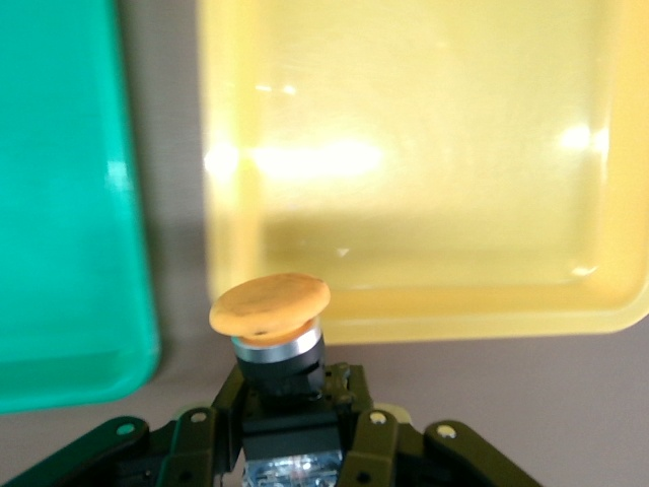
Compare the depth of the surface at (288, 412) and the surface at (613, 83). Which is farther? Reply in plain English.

Looks like the surface at (613, 83).

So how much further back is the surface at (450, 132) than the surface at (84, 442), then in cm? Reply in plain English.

Just about 13.2 centimetres.

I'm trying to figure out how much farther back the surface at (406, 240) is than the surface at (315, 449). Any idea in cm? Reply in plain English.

I'd say 11.7 centimetres.

